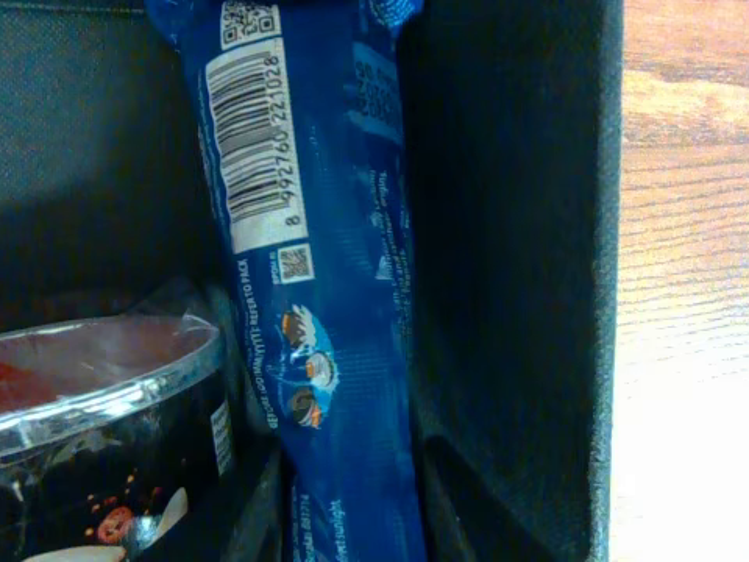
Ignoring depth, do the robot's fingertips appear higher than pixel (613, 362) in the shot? No.
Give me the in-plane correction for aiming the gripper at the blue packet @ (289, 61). About 0.4 inches left and 2.7 inches up.
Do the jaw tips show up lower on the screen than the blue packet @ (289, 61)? Yes.
